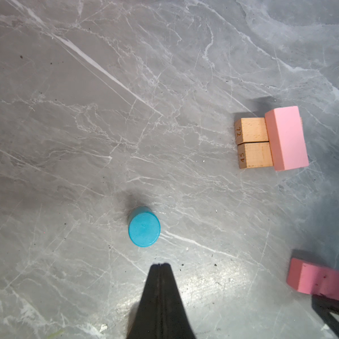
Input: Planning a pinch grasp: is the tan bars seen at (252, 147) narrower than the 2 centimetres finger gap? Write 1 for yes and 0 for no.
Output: 0
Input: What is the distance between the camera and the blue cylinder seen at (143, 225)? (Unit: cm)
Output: 16.6 centimetres
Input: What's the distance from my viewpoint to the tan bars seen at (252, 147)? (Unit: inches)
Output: 8.0 inches
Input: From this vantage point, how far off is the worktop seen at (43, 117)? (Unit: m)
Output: 0.189 metres
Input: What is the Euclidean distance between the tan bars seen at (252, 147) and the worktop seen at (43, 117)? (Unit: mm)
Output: 217 millimetres
